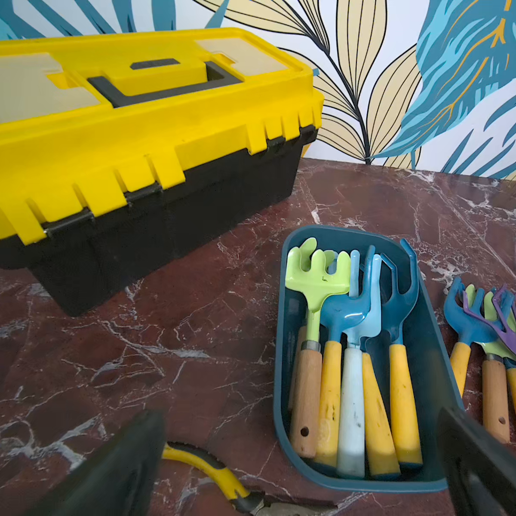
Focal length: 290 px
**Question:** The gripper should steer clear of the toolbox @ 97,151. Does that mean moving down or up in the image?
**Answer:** down

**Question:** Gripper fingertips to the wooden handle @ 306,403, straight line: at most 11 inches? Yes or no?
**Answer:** yes

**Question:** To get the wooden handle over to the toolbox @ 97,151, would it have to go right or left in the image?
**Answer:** left

